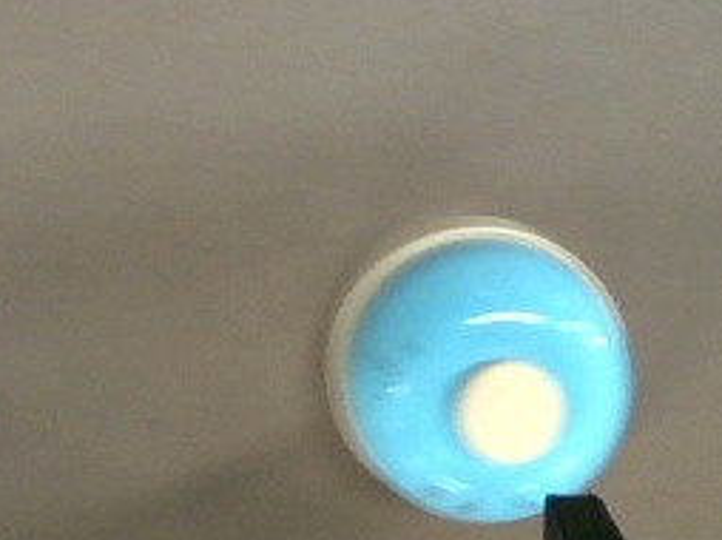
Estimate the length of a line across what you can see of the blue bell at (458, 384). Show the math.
True span ~ 6.2 cm
Edges: (348, 439), (613, 307)
Span in pixels = sqrt((613 - 348)**2 + (439 - 307)**2) = 296 px
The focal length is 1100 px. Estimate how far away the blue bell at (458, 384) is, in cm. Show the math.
Distance from the camera = focal length * true span / span in pixels = 1100 * 6.2 / 296 = 23.0 cm
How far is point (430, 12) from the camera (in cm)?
24.8
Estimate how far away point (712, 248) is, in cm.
25.2
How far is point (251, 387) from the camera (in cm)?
25.4
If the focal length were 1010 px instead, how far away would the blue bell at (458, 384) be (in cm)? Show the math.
Distance from the camera = focal length * true span / span in pixels = 1010 * 6.2 / 296 = 21.2 cm
